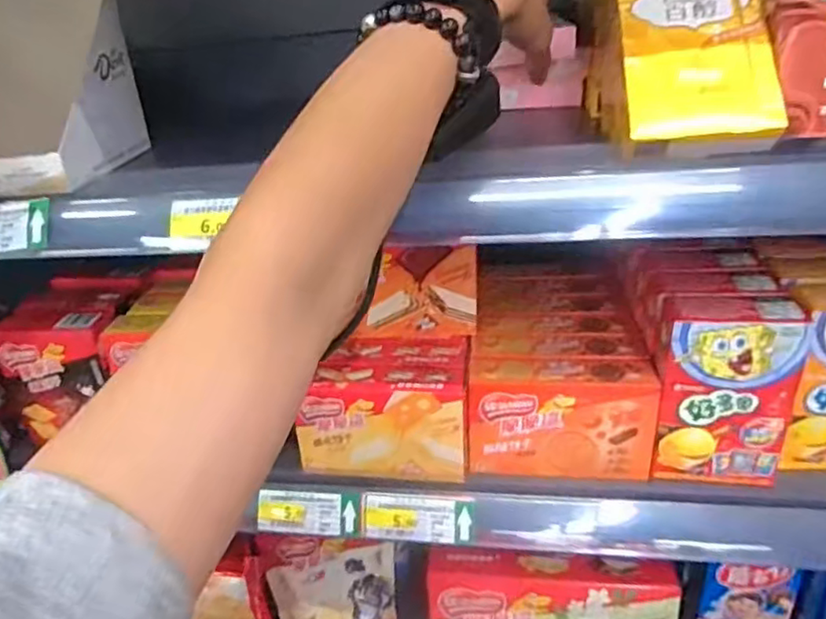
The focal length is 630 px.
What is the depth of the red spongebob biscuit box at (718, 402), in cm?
49.0
